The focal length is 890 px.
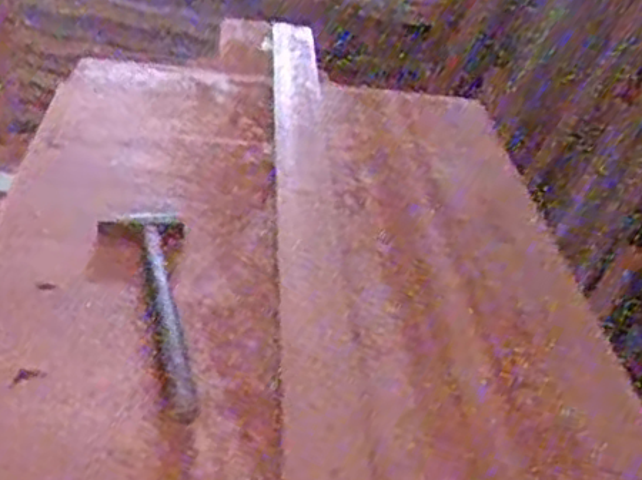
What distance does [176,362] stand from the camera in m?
0.85

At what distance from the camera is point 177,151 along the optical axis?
1.30 m

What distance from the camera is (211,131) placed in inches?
53.87

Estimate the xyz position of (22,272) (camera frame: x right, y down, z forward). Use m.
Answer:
(-0.330, 0.036, 0.970)

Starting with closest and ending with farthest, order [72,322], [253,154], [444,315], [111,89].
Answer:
[72,322], [444,315], [253,154], [111,89]

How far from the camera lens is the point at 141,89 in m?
1.46

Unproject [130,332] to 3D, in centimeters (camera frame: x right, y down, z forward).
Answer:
(-19.3, 9.4, 89.5)

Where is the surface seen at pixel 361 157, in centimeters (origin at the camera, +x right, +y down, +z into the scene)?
(5.6, -11.3, 121.8)

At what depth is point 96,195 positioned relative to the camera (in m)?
1.21

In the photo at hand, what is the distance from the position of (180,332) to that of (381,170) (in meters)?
0.39

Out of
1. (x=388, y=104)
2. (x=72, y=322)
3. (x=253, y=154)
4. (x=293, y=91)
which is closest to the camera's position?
(x=72, y=322)

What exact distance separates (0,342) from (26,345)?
24mm

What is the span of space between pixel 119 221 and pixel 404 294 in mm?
352

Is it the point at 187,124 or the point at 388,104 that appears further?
the point at 187,124

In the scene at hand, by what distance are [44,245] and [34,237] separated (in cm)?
3.6

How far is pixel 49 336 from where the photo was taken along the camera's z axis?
87.2 cm

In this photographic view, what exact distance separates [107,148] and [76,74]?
26.4 centimetres

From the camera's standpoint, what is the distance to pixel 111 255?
102.7 cm

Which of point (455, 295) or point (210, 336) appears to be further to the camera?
point (455, 295)

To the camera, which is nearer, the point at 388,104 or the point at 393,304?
the point at 393,304

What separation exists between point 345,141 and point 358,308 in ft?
1.11

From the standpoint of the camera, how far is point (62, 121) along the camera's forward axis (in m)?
1.32

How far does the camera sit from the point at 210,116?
142.5 cm
